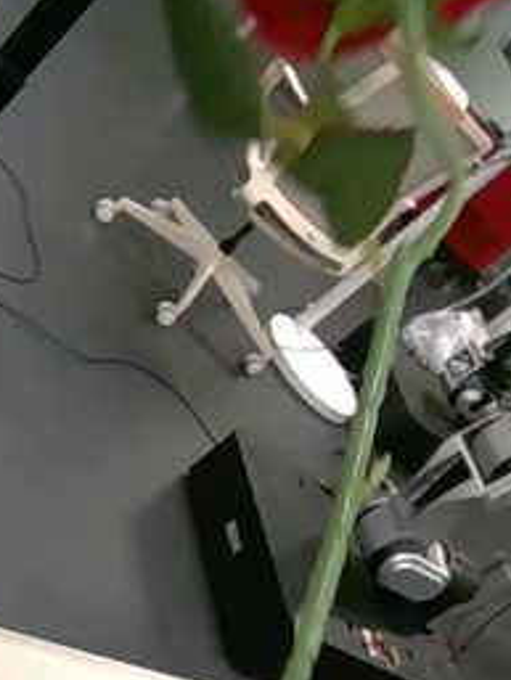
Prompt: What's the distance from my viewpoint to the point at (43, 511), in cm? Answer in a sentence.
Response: Along the camera's viewing axis, the point at (43, 511) is 203.7 centimetres out.

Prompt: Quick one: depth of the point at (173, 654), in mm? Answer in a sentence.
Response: The distance between the lens and the point at (173, 654) is 2038 millimetres.

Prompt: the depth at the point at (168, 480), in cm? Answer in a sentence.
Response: Relative to the camera, the point at (168, 480) sits at a depth of 250.6 centimetres.

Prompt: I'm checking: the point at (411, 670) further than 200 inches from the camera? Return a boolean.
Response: false

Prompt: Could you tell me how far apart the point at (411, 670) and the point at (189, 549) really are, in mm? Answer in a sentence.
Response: From the point at (411, 670) to the point at (189, 549) it is 600 millimetres.

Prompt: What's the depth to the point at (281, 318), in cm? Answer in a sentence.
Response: From the lens, the point at (281, 318) is about 379.2 centimetres away.

